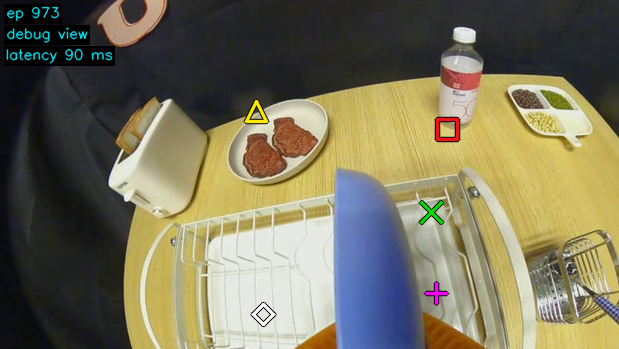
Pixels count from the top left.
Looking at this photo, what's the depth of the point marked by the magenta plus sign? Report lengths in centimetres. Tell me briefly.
The camera is 23.4 centimeters from the point marked by the magenta plus sign.
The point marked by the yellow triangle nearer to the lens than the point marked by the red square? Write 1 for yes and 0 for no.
0
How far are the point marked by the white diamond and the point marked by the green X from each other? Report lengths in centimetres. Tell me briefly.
That's roughly 26.6 centimeters.
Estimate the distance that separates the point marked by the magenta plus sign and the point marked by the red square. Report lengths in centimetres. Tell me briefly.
Straight line: 28.3 centimeters.
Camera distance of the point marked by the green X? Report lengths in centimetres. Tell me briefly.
About 29.2 centimeters.
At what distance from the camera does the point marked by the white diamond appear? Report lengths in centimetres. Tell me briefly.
29.0 centimeters.
